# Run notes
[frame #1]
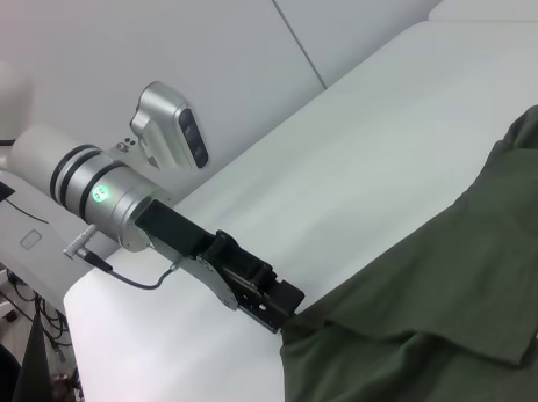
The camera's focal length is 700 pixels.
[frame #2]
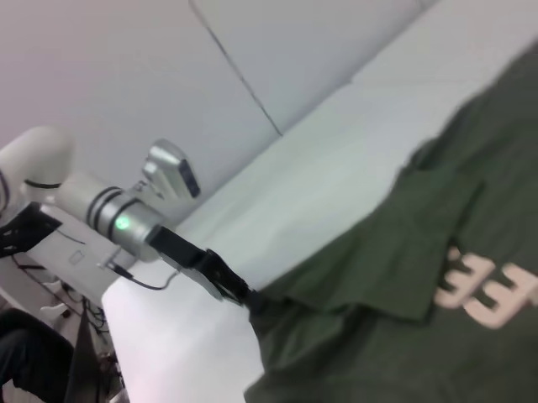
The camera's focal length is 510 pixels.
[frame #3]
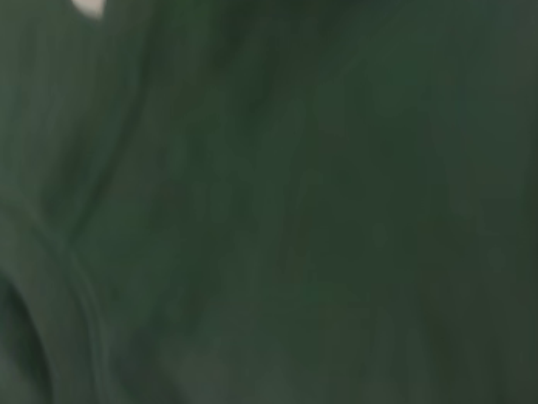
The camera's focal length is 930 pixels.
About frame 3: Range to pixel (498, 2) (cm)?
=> 24.4 cm.
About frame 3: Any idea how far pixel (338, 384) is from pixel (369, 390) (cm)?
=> 0.8 cm.
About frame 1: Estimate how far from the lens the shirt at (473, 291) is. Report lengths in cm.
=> 44.2 cm.
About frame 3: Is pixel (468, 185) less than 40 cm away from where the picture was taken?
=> Yes.
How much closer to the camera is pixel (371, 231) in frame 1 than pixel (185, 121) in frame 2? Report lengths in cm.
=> 31.9 cm.
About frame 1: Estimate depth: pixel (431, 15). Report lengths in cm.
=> 95.5 cm.
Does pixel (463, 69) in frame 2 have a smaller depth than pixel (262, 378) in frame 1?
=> No.
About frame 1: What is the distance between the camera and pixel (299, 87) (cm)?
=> 97.7 cm.
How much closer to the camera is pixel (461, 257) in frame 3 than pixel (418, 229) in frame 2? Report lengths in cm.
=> 23.2 cm.
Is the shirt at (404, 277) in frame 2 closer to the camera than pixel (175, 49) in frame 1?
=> Yes.
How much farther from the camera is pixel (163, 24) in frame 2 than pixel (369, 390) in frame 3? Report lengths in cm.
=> 61.8 cm.
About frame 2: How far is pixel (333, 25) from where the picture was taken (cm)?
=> 98.0 cm.
